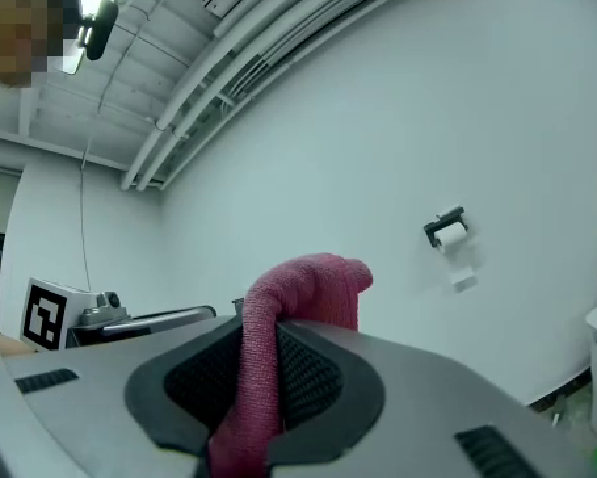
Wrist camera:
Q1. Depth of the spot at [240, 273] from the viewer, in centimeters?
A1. ~132.2cm.

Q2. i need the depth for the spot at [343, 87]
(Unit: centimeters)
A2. ~103.6cm.

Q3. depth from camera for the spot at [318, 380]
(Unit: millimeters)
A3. ~70mm.

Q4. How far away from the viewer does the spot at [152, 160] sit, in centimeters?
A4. ~150.2cm.

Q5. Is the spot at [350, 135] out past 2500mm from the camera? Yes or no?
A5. No.

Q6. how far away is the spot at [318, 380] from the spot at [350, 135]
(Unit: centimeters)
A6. ~116.7cm.

